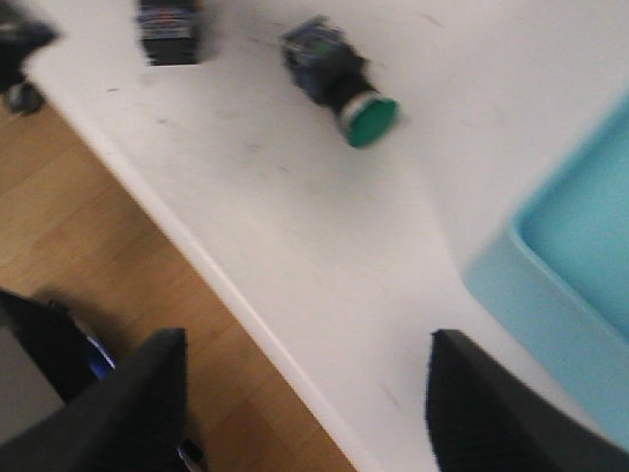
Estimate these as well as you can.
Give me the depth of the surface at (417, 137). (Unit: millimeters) 363 mm
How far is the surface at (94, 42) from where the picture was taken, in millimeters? 371 mm
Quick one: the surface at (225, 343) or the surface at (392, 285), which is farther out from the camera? the surface at (225, 343)
